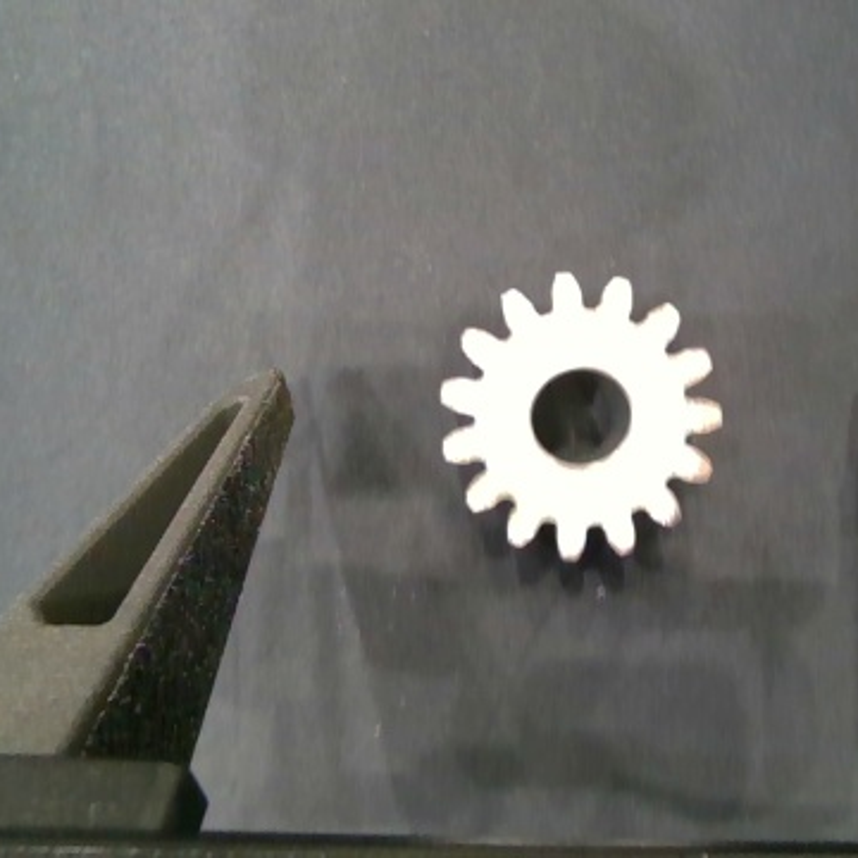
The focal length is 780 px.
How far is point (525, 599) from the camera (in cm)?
14.3
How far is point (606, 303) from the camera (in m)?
0.116
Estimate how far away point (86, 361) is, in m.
0.138
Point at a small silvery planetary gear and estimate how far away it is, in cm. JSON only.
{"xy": [577, 403], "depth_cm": 14.0}
